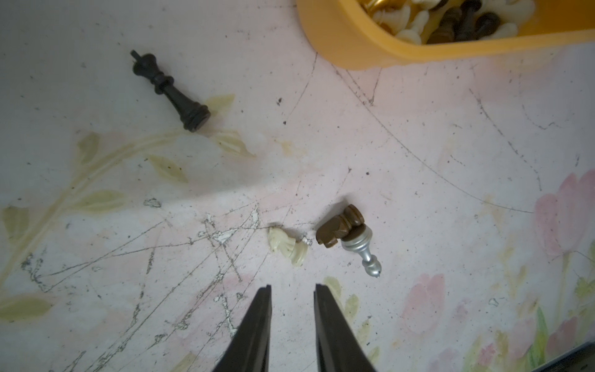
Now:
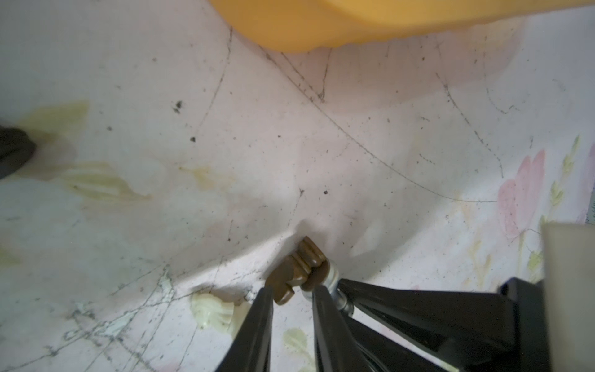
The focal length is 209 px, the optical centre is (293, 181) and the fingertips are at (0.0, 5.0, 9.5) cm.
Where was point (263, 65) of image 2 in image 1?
[333, 78]
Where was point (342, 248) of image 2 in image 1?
[377, 221]
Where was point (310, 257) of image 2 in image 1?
[353, 217]
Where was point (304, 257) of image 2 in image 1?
[348, 217]
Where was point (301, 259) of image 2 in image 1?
[346, 218]
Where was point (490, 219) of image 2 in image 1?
[524, 229]
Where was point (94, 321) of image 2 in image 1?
[214, 229]
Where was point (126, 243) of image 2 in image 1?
[238, 183]
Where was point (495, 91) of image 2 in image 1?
[532, 108]
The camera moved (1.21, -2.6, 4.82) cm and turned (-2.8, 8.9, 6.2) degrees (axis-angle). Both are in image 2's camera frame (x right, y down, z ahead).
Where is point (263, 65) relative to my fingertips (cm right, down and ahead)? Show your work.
Same point in image 1: (333, 78)
Lens distortion: small
Without the rotation = (333, 78) rotated by (2.8, -8.9, -6.2) degrees = (289, 64)
Shift in x = 289 - 263 = 26 px
Pixels from centre = 289 - 293 = -4 px
Depth = (focal length · move right - pixels from centre · move ahead) / shift = (209 · 1.21 - (-4) · 4.82) / 26 = (252.89 - (-19.28)) / 26 = 272.17 / 26 = 10.5 cm
Right of the camera ≈ -1.5 cm
Down from the camera ≈ -5.5 cm
From the fingertips = (right, down, depth) - fingertips = (-1.5, -5.5, 10.5) - (0.0, 5.0, 9.5) = (-1.5, -10.5, 1.0) cm
Between the fingers? no
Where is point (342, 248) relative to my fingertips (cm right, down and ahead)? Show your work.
Same point in image 1: (377, 221)
Lens distortion: small
Without the rotation = (377, 221) rotated by (2.8, -8.9, -6.2) degrees = (344, 202)
Shift in y = 202 - 248 = -46 px
Pixels from centre = 202 - 181 = 21 px
Depth = (focal length · move down - pixels from centre · move ahead) / shift = (209 · (-2.6) - 21 · 4.82) / (-46) = (-543.4 - 101.22) / (-46) = -644.62 / (-46) = 14.0 cm
Right of the camera ≈ 3.3 cm
Down from the camera ≈ 4.2 cm
From the fingertips = (right, down, depth) - fingertips = (3.3, 4.2, 14.0) - (0.0, 5.0, 9.5) = (3.3, -0.8, 4.5) cm
Between the fingers? no
